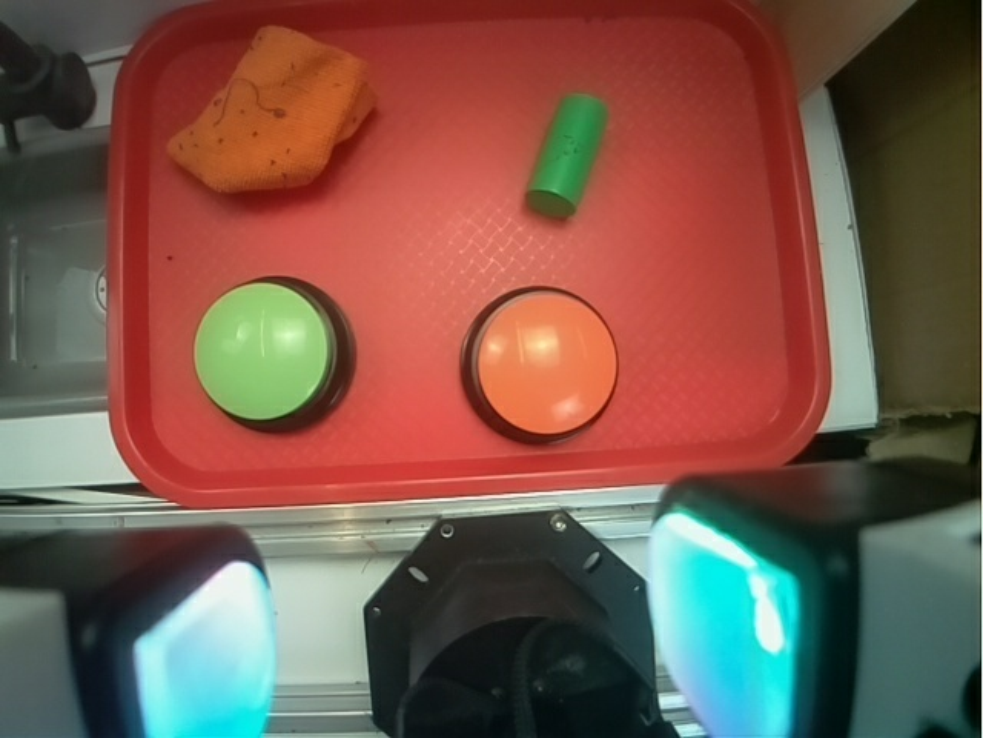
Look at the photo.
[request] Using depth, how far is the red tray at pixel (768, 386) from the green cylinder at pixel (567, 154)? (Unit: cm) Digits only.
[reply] 17.9
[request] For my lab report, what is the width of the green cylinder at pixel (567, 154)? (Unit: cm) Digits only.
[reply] 3.0
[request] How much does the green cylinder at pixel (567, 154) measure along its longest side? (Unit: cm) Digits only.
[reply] 7.1
